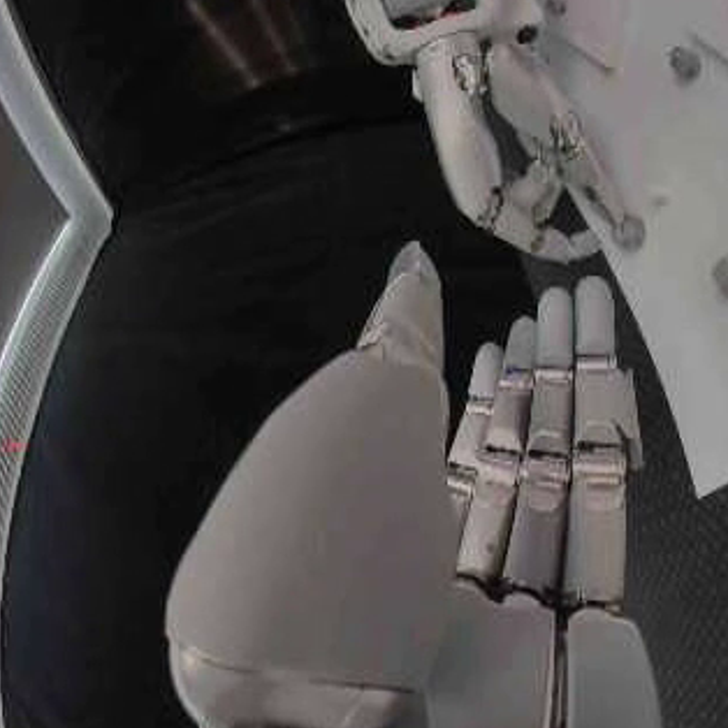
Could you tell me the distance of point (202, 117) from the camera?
121.4 centimetres

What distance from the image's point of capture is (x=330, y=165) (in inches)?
45.82

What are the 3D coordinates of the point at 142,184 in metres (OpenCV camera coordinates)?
(-1.177, -0.774, 1.367)

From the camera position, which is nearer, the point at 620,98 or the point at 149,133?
the point at 620,98

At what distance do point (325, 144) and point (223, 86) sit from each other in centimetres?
51.8

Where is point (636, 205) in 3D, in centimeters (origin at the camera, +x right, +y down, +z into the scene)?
(18.2, -9.1, 15.7)

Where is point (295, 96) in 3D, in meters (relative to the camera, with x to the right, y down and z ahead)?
(-0.311, -0.942, 1.206)

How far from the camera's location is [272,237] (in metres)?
1.013

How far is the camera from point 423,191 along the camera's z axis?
992 millimetres

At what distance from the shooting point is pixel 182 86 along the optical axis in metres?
1.095

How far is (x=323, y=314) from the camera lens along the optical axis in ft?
2.679

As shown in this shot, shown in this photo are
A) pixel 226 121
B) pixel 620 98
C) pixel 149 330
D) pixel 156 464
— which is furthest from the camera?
pixel 226 121

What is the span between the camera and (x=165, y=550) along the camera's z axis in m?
0.610

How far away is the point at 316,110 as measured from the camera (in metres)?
1.254

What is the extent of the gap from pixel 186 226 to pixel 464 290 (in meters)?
1.133

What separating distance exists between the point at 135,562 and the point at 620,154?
1020mm

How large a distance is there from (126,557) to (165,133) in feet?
4.756

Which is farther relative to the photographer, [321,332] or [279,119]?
[279,119]

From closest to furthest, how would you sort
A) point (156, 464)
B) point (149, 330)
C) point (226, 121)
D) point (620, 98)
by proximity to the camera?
point (620, 98), point (156, 464), point (149, 330), point (226, 121)

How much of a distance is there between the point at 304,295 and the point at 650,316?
788 millimetres

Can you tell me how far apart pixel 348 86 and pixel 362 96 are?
0.228 ft

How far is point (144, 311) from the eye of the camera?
3.266ft

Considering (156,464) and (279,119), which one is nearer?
(156,464)
